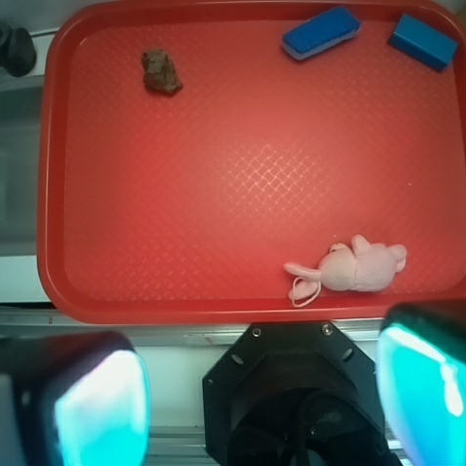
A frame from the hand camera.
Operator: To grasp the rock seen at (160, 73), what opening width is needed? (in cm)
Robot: 3cm
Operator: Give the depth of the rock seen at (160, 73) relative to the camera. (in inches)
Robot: 10in
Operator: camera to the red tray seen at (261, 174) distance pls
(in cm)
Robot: 28cm
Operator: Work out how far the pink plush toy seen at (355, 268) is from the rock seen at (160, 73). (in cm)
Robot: 23cm
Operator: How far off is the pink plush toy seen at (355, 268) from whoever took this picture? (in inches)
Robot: 10in
